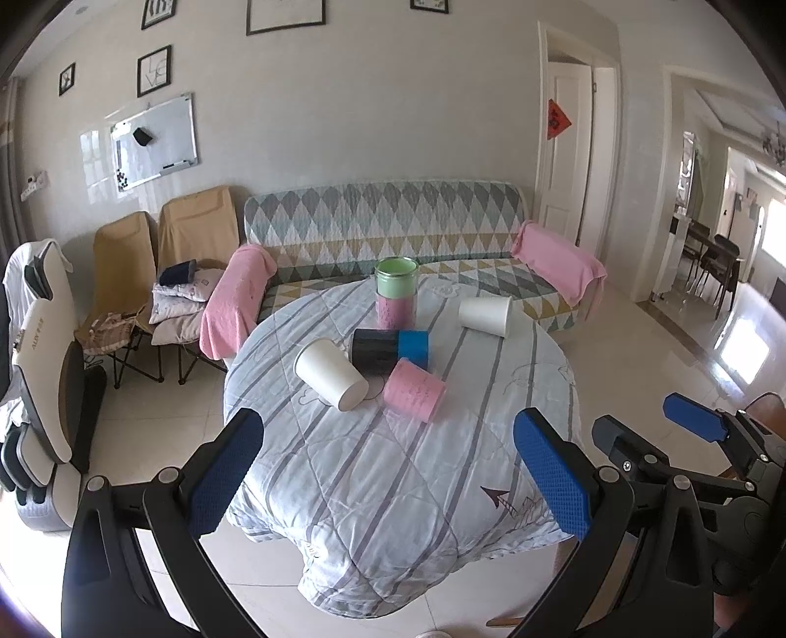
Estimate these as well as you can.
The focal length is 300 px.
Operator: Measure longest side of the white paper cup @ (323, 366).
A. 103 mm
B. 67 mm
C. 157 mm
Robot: A
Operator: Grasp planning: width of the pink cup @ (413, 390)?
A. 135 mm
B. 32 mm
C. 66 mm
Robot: C
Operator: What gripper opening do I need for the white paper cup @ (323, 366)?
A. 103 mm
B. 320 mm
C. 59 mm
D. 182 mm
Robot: C
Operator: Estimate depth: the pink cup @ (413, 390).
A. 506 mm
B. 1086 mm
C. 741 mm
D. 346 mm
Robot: D
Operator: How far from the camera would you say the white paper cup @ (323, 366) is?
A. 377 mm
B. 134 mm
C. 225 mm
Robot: A
